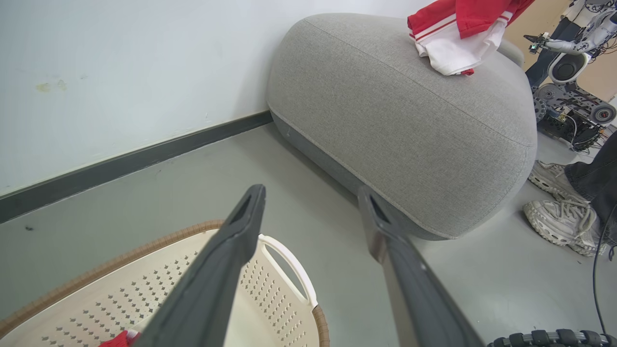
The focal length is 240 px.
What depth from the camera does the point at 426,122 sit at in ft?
1.250

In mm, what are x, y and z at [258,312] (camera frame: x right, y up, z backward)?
(-81, -202, -361)

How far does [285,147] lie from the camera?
2.158 feet

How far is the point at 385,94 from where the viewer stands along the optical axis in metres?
0.402

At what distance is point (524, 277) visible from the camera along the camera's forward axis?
0.588m

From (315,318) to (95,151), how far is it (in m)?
0.453

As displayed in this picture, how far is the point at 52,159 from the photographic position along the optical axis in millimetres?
345

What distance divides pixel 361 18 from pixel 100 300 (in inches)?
25.48

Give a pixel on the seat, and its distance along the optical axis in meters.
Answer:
(395, 120), 0.404 meters

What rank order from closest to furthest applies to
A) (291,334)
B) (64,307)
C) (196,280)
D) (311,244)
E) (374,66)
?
(196,280) → (64,307) → (291,334) → (374,66) → (311,244)

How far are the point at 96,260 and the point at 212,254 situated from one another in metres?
0.417

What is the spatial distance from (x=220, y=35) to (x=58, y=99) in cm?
27.5

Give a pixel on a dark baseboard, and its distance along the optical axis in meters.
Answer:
(121,164), 0.434 meters

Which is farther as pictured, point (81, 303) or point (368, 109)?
point (368, 109)

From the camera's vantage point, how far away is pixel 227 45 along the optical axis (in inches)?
17.78

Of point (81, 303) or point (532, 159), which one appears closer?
point (81, 303)

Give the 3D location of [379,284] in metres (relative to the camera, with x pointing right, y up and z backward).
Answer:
(0.142, -0.205, -0.471)

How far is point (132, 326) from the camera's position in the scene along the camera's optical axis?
28.3 cm

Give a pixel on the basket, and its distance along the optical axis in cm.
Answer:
(289, 255), 29.0 cm

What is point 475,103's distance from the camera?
0.368 metres
